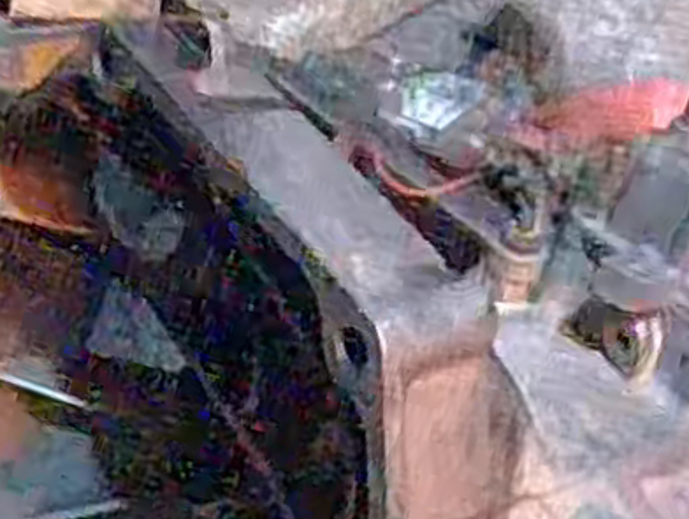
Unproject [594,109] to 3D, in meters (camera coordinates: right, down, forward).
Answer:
(0.197, -0.117, 0.990)

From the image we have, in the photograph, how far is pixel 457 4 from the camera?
4.159ft

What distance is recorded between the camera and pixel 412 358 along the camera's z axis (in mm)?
333

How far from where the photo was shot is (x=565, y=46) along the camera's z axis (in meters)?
0.985

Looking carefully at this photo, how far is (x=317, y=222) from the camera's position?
0.352 meters

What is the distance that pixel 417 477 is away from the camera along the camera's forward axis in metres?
0.346

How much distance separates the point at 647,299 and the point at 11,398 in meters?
0.323

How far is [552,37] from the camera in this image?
995 millimetres

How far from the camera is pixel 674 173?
0.490 m

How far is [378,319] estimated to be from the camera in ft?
1.078

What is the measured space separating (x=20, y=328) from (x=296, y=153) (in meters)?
0.284

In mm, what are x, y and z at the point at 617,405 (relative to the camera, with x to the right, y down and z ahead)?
(107, 57, 480)

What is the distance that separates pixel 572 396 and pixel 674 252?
70 mm

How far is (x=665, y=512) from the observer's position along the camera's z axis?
1.492 ft

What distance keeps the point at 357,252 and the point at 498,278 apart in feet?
0.602

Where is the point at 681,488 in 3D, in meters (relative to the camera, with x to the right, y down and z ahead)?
(0.130, 0.089, 0.473)

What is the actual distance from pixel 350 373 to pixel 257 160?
0.074 metres
